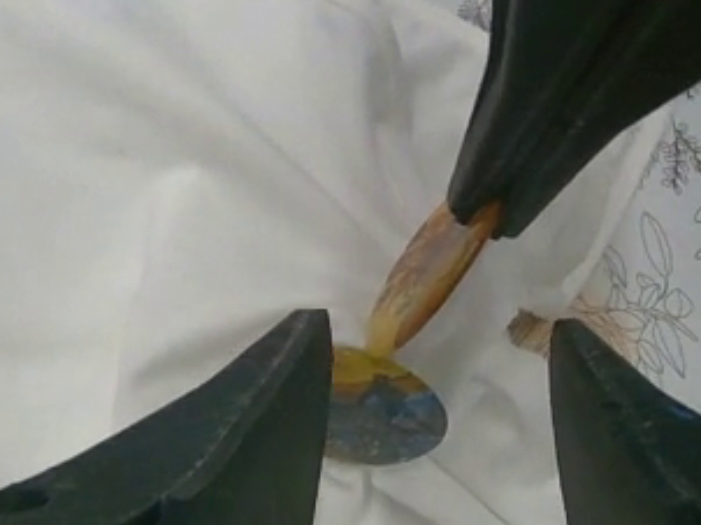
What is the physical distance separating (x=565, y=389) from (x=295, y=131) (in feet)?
0.466

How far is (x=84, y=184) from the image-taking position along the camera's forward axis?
230 millimetres

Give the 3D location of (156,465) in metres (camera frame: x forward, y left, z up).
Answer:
(0.087, 0.018, -0.019)

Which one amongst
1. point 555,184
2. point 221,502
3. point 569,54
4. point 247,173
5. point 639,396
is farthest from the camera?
point 247,173

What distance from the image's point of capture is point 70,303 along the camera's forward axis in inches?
8.72

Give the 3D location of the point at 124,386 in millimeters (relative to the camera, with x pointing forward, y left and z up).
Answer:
(219, 52, -29)

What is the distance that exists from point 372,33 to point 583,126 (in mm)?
138

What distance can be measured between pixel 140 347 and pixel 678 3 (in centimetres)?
15.4

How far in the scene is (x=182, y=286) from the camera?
22.8cm

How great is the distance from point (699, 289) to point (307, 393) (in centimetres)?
17.9

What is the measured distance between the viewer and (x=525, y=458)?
0.778ft

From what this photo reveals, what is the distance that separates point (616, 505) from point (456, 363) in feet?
0.494

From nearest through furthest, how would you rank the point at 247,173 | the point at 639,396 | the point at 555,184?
the point at 639,396
the point at 555,184
the point at 247,173

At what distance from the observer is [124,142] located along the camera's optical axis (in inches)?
9.25

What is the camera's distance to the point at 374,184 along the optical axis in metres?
0.248

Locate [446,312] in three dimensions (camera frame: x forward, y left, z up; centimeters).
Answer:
(24.1, -2.6, -1.3)

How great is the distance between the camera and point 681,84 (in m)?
0.122

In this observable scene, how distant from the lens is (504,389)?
24.0 cm

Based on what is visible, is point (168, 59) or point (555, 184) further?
point (168, 59)

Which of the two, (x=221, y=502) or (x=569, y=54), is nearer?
(x=221, y=502)

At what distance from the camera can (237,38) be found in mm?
251

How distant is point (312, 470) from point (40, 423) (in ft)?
0.345

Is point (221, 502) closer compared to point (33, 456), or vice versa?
point (221, 502)
